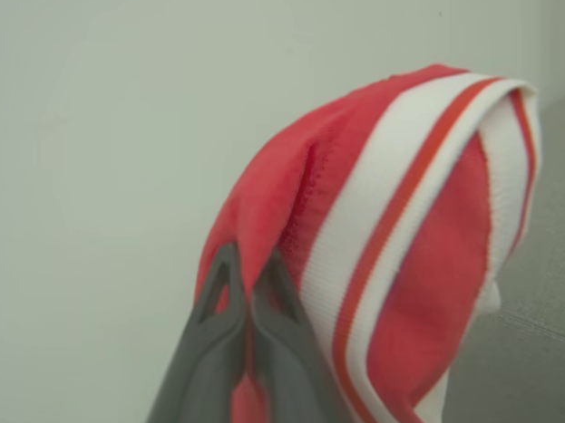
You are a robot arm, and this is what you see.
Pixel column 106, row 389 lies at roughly 58 centimeters from the camera.
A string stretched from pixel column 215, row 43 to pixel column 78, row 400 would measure 49 centimeters.
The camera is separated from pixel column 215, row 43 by 54 centimeters.
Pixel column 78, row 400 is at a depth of 56 centimeters.
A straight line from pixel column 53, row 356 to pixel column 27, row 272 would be 12 centimeters long.
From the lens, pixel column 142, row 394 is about 61 centimeters away.
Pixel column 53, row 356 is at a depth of 52 centimeters.
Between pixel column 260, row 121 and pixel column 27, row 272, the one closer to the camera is pixel column 27, row 272.
